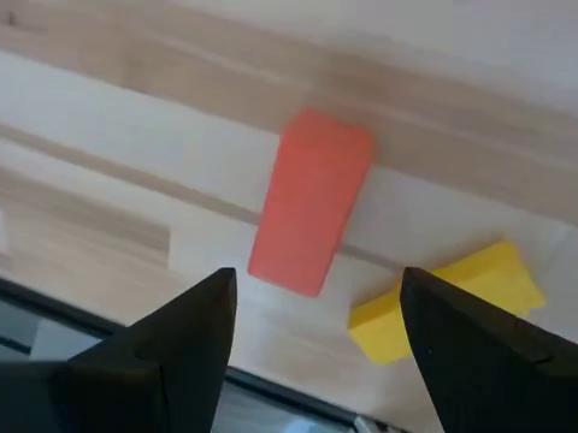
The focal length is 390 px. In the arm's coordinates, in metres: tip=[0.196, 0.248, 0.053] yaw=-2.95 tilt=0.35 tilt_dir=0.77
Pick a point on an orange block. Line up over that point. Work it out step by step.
Orange block: at (310, 203)
Spot straight below the gripper: (341, 226)
Gap right in the picture ≈ -0.012 m
Gap up in the picture ≈ 0.008 m
Picture right, in the arm's axes = (cos(yaw), sin(yaw)) = (cos(-2.95), sin(-2.95)) = (-0.982, -0.190)
Picture up, in the arm's axes = (-sin(yaw), cos(yaw)) = (0.190, -0.982)
Move = gap right × picture right + gap up × picture up = -0.012 × (-0.982, -0.190) + 0.008 × (0.190, -0.982) = (0.013, -0.006) m
Goal = tip + move = (0.196, 0.248) + (0.013, -0.006) = (0.209, 0.242) m
Distance to move = √(0.013² + (-0.006)²) = 0.014 m
Already lined up (within 0.02 m)? 0.014 < 0.02, so yes
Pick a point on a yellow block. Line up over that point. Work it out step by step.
Yellow block: at (487, 278)
Spot straight below the gripper: (341, 226)
Gap right in the picture ≈ 0.057 m
Gap up in the picture ≈ -0.027 m
Picture right, in the arm's axes = (cos(yaw), sin(yaw)) = (cos(-2.95), sin(-2.95)) = (-0.982, -0.190)
Picture up, in the arm's axes = (-sin(yaw), cos(yaw)) = (0.190, -0.982)
Move = gap right × picture right + gap up × picture up = 0.057 × (-0.982, -0.190) + (-0.027) × (0.190, -0.982) = (-0.061, 0.016) m
Goal = tip + move = (0.196, 0.248) + (-0.061, 0.016) = (0.135, 0.264) m
Distance to move = √((-0.061)² + 0.016²) = 0.063 m
Already lined up (within 0.02 m)? 0.063 ≥ 0.02, so no
